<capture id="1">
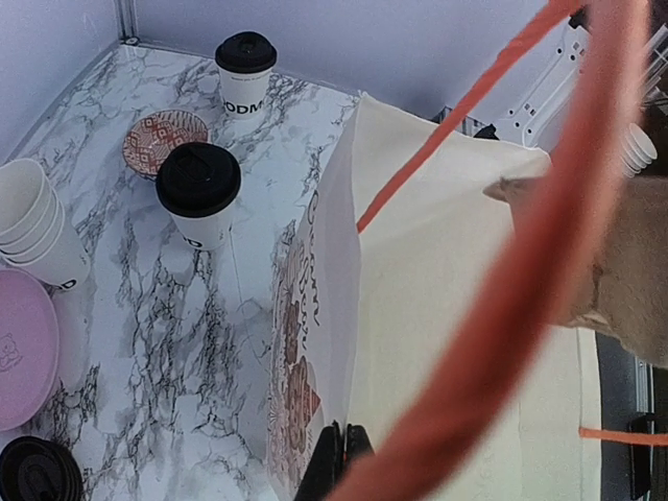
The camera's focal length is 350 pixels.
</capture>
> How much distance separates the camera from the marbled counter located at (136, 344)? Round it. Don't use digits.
thirty-five centimetres
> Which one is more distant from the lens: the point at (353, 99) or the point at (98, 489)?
the point at (353, 99)
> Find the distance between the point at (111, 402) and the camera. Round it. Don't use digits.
thirty-one centimetres
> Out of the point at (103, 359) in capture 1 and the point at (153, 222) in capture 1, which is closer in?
the point at (103, 359) in capture 1
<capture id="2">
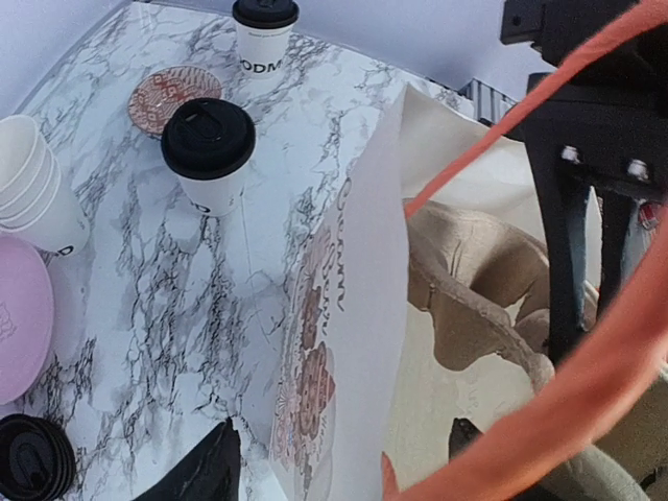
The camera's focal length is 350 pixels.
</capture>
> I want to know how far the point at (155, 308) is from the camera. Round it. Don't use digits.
thirty-three centimetres
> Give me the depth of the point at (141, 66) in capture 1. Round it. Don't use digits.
fifty-three centimetres
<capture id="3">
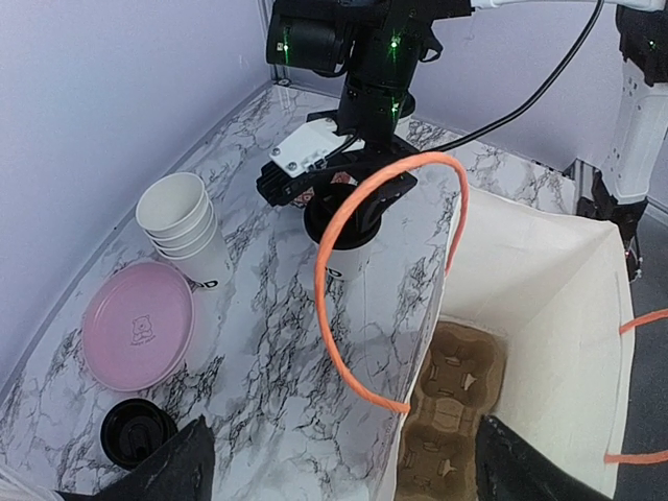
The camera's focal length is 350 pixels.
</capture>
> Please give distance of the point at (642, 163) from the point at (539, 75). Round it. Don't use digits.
thirty-one centimetres
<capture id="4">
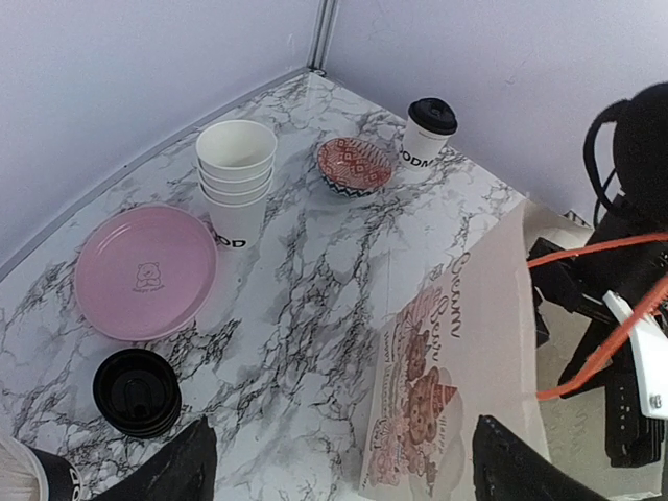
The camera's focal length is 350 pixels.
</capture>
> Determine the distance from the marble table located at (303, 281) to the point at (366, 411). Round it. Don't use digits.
nineteen centimetres
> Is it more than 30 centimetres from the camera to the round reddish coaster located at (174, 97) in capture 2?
yes
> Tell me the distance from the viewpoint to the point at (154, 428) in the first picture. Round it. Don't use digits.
thirty-one centimetres
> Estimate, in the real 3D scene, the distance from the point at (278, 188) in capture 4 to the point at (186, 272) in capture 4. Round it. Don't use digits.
twenty centimetres
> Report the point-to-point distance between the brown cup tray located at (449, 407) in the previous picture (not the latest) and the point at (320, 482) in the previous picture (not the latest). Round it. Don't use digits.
seventeen centimetres
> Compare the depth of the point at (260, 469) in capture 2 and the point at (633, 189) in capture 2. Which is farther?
the point at (260, 469) in capture 2
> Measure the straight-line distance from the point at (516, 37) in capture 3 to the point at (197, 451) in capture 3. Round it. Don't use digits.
seventy centimetres
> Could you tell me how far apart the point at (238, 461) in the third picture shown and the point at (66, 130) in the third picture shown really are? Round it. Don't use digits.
fifty-four centimetres
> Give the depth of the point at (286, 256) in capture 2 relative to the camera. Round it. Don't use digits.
thirty-nine centimetres
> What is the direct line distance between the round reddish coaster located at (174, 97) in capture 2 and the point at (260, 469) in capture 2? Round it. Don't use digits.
forty-six centimetres
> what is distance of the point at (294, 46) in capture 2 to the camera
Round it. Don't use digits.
fifty-one centimetres
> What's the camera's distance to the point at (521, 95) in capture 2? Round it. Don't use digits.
sixty centimetres
